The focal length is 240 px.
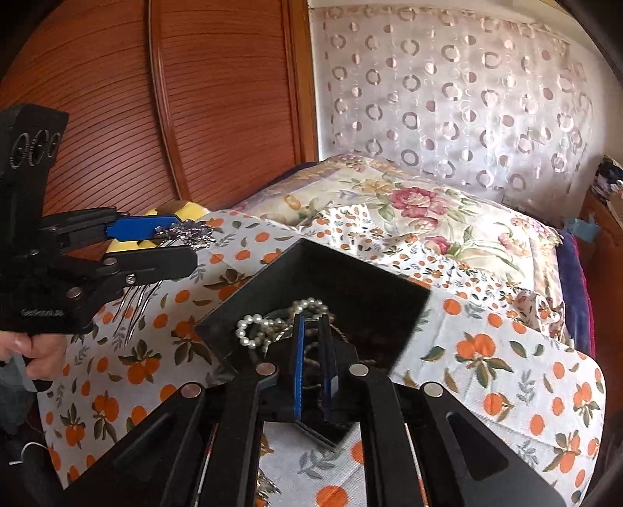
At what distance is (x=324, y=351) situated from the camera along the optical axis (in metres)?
0.09

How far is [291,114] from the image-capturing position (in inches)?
43.26

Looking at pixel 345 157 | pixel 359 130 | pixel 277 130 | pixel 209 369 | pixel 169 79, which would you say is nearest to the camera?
pixel 209 369

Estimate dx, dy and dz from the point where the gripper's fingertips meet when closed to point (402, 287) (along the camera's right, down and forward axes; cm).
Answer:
(6.9, -1.8, 4.5)

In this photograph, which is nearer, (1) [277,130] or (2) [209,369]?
(2) [209,369]

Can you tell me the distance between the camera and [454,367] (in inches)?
6.51

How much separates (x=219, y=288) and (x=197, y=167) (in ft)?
2.51

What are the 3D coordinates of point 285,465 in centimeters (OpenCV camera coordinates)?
(-1.8, 14.2, 12.3)

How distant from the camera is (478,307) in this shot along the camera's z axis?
0.676 feet

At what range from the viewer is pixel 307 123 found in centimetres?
188.6

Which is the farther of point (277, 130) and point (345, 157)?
point (345, 157)

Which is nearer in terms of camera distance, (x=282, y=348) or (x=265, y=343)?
(x=282, y=348)

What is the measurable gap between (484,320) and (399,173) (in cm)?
117.3

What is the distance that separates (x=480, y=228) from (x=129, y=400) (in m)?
1.10

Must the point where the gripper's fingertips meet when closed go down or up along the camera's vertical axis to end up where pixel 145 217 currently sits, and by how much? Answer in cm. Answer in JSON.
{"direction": "up", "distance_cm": 7.0}

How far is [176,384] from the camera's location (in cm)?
17.3

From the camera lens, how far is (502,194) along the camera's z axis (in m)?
1.38

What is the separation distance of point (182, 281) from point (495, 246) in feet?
3.09

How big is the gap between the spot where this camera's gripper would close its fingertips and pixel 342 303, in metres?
0.09

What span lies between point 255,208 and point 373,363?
2.513ft

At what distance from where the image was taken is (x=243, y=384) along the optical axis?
6.9 centimetres

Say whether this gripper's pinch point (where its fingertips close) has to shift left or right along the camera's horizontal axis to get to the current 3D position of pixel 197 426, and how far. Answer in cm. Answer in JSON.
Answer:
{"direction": "left", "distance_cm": 3.5}

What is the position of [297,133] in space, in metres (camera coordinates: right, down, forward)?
(-0.070, -0.712, 1.188)

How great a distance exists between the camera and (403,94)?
143.5 cm

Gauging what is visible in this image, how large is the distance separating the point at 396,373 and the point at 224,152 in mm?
1008

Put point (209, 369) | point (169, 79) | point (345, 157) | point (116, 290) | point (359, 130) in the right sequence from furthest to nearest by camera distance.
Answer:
point (359, 130) > point (345, 157) > point (169, 79) > point (209, 369) > point (116, 290)

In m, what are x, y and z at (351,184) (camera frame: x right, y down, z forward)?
(0.193, -0.368, 1.075)
